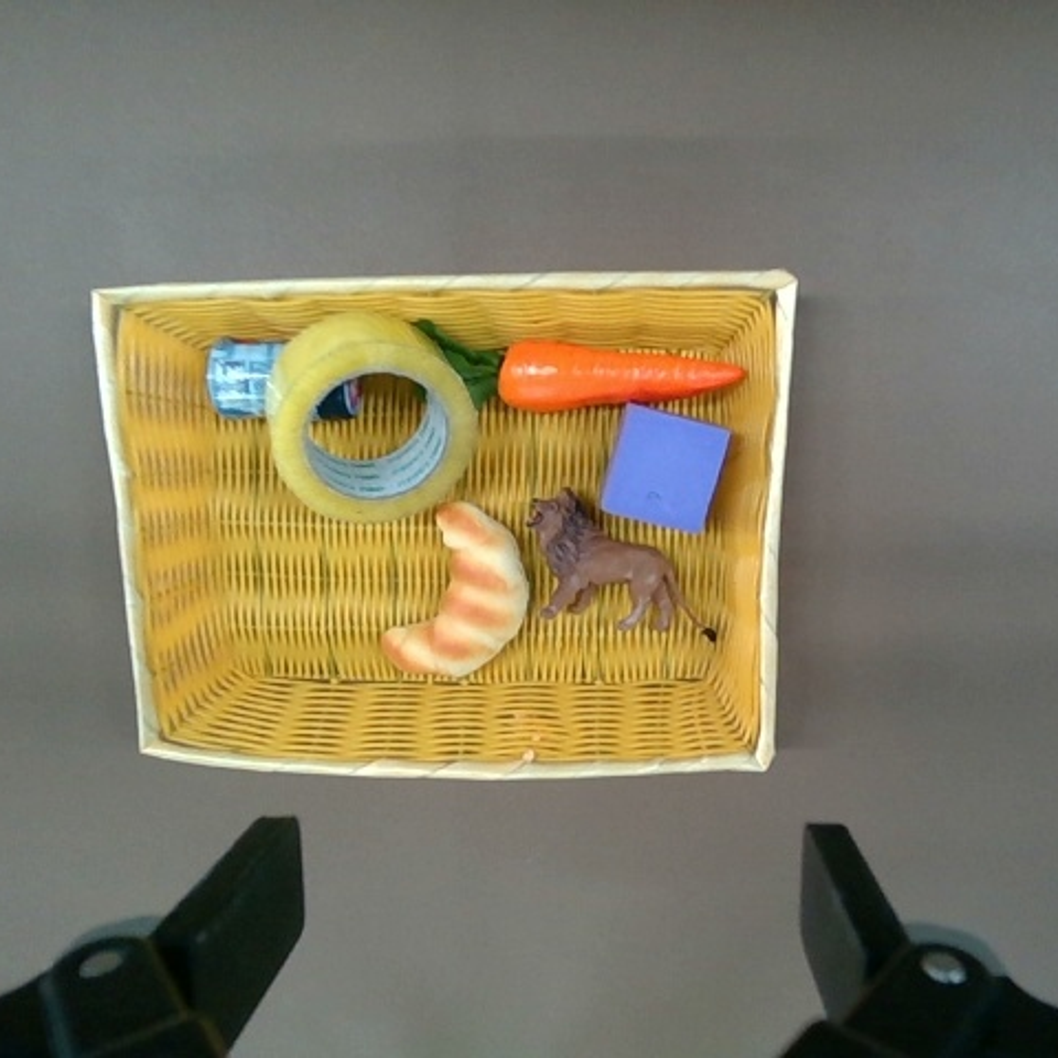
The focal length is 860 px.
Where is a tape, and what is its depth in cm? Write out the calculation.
Position in the image: (393, 486)
Edges: (267, 417), (477, 417)
Size in pixels = 477 − 267 = 210 px
Actual size ≈ 11.2 cm
Depth = focal length × actual size / size in pixels = 860 × 11.2 / 210 = 45.9 cm
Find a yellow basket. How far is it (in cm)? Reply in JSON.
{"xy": [261, 600], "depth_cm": 56.2}
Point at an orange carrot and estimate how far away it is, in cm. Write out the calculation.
Position in the image: (545, 375)
Edges: (499, 375), (743, 375)
Size in pixels = 743 − 499 = 244 px
Actual size ≈ 14.3 cm
Depth = focal length × actual size / size in pixels = 860 × 14.3 / 244 = 50.4 cm
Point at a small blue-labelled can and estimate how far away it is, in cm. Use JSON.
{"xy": [241, 364], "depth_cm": 48.6}
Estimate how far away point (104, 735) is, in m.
0.58
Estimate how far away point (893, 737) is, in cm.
57.8
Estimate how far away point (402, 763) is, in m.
0.52
